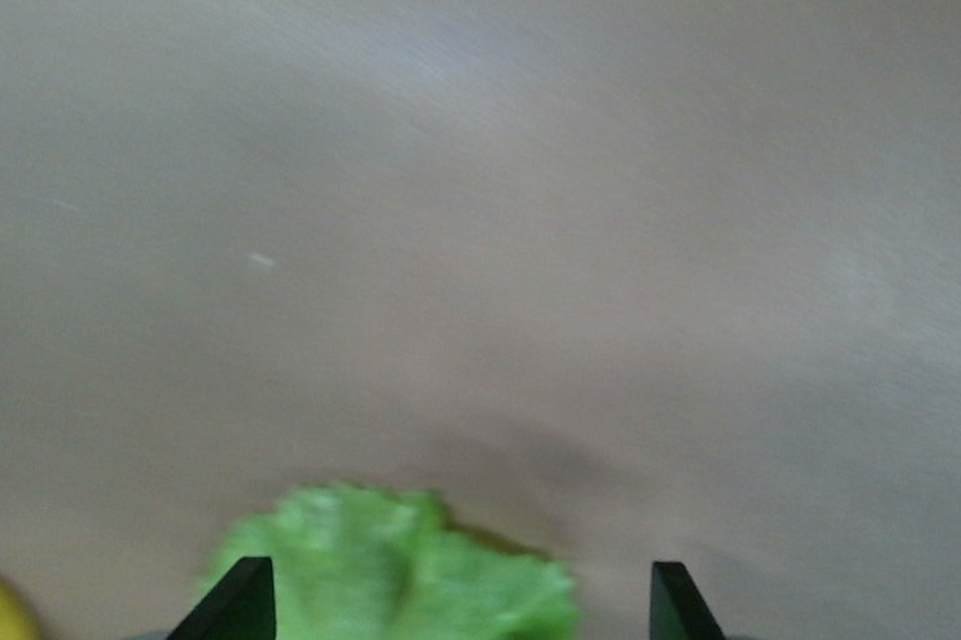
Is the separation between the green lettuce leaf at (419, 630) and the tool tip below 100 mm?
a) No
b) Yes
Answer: b) Yes
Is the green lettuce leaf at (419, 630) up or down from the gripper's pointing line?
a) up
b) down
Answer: b) down
